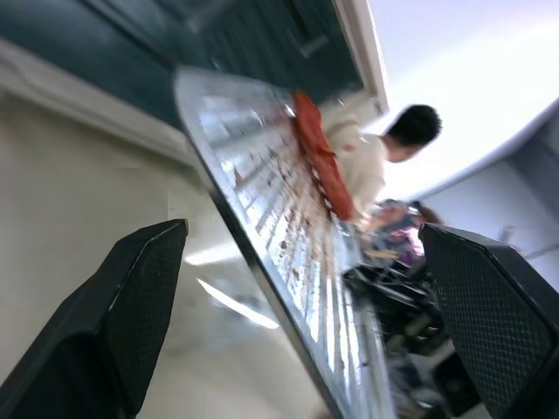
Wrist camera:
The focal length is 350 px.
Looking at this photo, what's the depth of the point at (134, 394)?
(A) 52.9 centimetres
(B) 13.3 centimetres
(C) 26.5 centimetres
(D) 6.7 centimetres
(D)
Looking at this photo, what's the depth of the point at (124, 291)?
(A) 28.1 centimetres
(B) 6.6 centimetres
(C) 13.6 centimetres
(B)
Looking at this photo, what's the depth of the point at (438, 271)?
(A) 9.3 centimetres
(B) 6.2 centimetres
(A)
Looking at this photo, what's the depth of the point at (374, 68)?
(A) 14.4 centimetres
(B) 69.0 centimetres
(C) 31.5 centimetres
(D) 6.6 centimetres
(C)
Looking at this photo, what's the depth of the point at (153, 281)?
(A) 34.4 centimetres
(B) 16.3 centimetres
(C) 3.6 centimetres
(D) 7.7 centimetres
(D)
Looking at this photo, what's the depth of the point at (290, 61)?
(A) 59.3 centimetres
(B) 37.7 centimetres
(B)
